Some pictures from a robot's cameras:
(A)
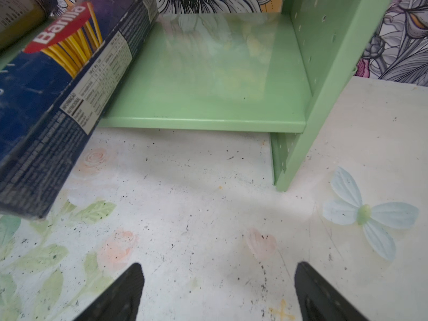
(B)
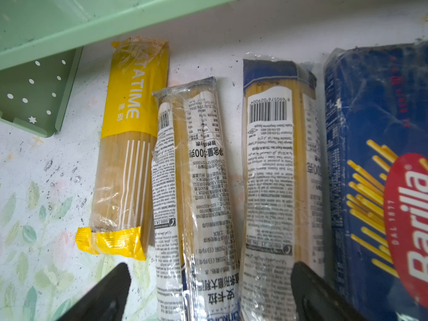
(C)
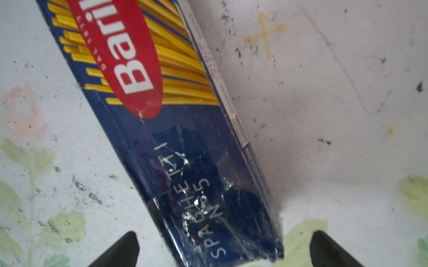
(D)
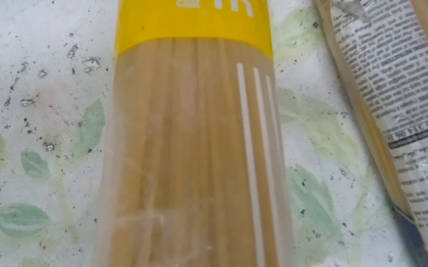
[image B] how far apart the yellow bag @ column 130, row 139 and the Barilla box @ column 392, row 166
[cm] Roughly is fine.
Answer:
Approx. 23 cm
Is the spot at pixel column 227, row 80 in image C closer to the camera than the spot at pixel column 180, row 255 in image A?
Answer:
Yes
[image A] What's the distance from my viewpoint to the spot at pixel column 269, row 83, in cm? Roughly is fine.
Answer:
Approx. 17 cm
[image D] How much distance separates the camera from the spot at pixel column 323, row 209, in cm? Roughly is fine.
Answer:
Approx. 18 cm
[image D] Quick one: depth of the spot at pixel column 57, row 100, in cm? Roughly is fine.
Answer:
Approx. 19 cm
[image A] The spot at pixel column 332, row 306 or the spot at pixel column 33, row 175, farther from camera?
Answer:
The spot at pixel column 33, row 175
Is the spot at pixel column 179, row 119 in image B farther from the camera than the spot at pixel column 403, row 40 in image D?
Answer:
Yes
